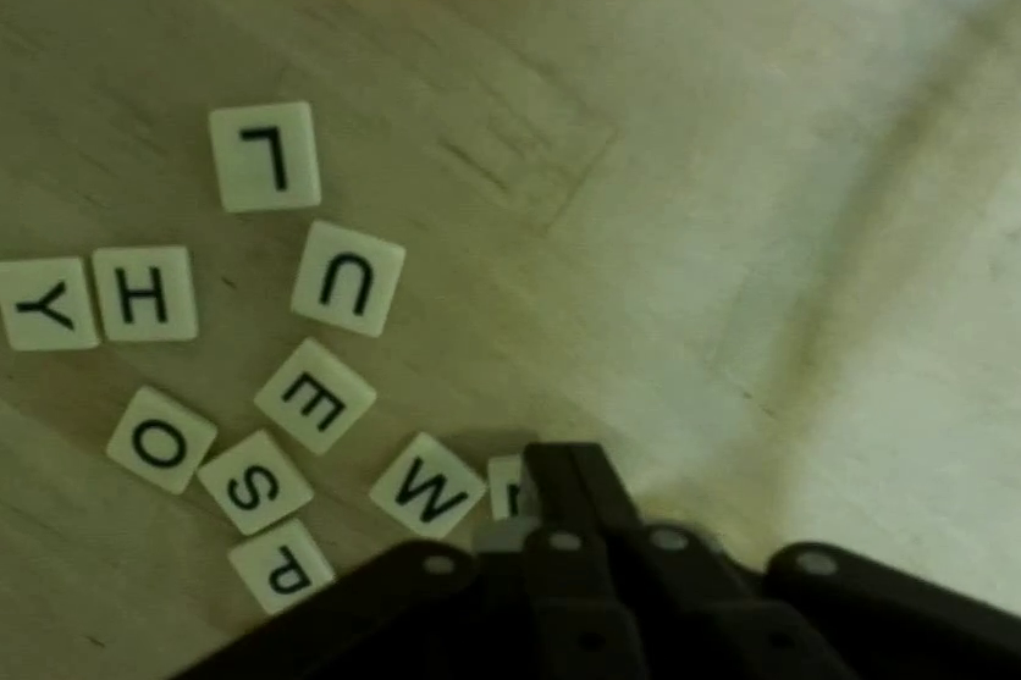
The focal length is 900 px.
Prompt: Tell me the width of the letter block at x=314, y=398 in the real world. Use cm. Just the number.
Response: 1.9

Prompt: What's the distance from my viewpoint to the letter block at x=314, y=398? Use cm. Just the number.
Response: 18.2

